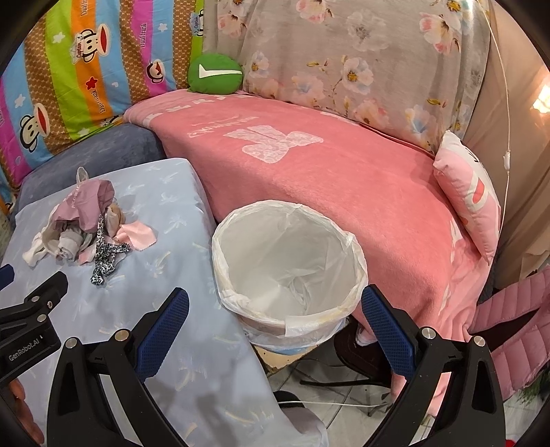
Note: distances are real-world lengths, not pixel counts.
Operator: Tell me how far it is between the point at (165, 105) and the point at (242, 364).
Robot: 109.4 cm
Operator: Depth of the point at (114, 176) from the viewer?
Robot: 45.1 cm
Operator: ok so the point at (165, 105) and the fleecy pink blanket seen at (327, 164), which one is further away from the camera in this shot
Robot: The point at (165, 105)
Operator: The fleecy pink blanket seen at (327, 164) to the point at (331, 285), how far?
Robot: 29.6 cm
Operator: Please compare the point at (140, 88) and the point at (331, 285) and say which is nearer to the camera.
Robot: The point at (331, 285)
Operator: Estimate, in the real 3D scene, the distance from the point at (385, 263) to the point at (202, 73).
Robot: 133.2 cm
